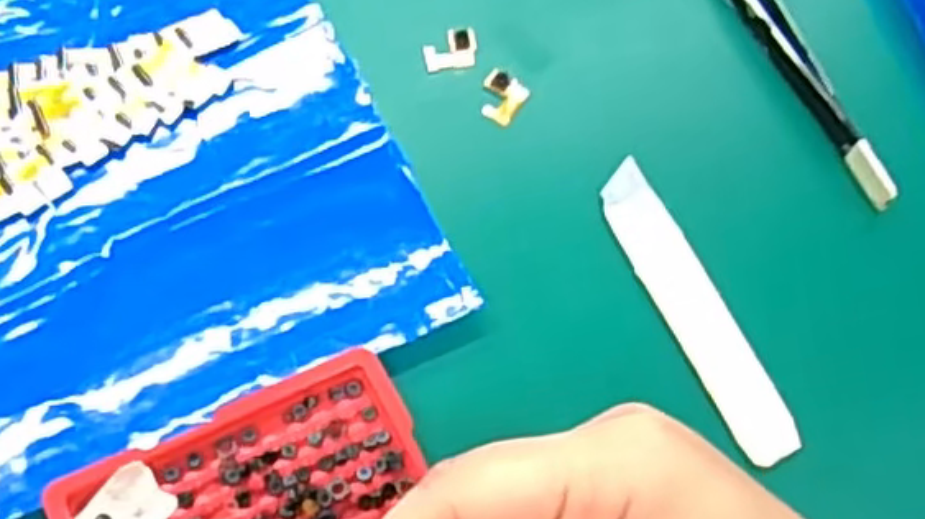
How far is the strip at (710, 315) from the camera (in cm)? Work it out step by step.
Endpoints: (612, 173), (783, 461)
Physical span ≈ 10.4 cm
Apparent span = √((783 − 612)² + (461 − 173)²) = 335 px
Focal length ≈ 1000 px
Distance = focal length × physical span ÷ apparent span = 1000 × 10.4 ÷ 335 = 31.0 cm
